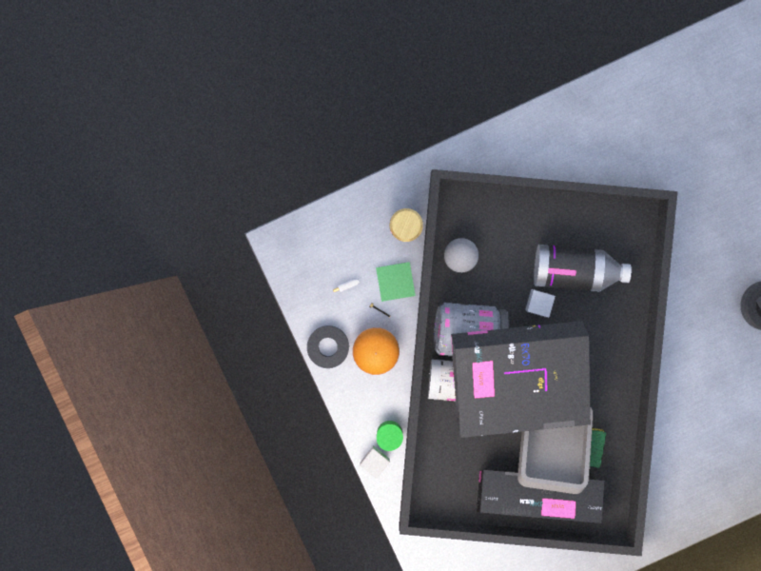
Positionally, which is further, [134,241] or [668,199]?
[134,241]

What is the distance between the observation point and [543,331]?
2.186 metres

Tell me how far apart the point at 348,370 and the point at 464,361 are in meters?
0.246

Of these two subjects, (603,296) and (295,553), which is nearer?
(603,296)

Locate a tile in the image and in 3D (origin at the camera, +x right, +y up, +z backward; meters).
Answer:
[395,282], at (0.025, 0.006, -2.311)

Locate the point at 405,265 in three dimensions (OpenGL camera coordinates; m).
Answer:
(0.042, 0.034, -2.309)

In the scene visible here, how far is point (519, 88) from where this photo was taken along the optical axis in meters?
3.118

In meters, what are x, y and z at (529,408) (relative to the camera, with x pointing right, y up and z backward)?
(0.238, -0.197, -2.208)

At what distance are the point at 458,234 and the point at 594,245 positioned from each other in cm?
22.9

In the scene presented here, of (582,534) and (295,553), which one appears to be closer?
(582,534)

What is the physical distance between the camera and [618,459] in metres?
2.327

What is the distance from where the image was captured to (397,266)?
2.310m

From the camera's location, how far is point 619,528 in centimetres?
233.2

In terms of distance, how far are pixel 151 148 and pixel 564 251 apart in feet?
4.009

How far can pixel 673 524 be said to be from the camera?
233.4 centimetres

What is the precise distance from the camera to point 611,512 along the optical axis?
7.647 feet

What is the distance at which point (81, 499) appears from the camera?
3159mm

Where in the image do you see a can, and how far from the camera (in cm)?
(405, 225), 218.0 cm

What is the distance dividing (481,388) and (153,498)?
542 millimetres
